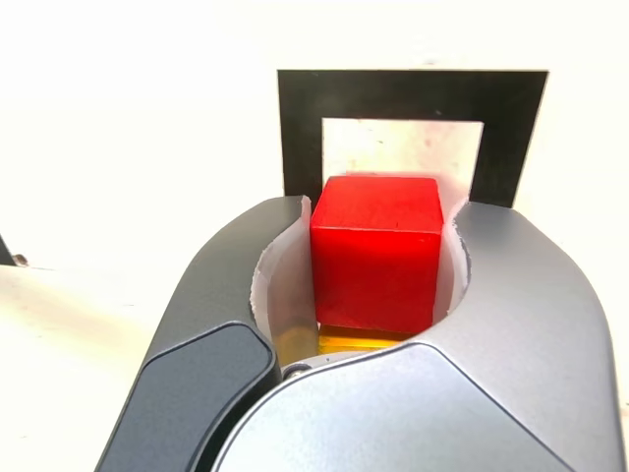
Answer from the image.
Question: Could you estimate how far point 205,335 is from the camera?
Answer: 7.2 cm

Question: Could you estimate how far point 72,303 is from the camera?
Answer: 23.9 cm

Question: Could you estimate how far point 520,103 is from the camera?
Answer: 13.9 cm

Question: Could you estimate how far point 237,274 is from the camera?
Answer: 8.6 cm

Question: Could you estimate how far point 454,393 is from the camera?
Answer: 5.5 cm

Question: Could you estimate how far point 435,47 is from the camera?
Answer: 13.5 cm

